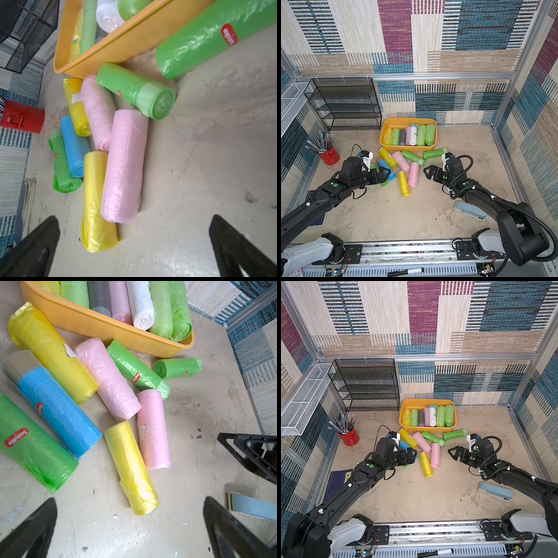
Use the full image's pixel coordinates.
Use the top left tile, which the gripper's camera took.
Question: find the forward offset of the pink roll at (123, 166) from the fingertips along the approach axis
[millimeters] Number only.
Answer: 101

Question: Relative to my fingertips, how far to the side is the pink roll at (123, 166) (millimeters)?
Answer: 14 left

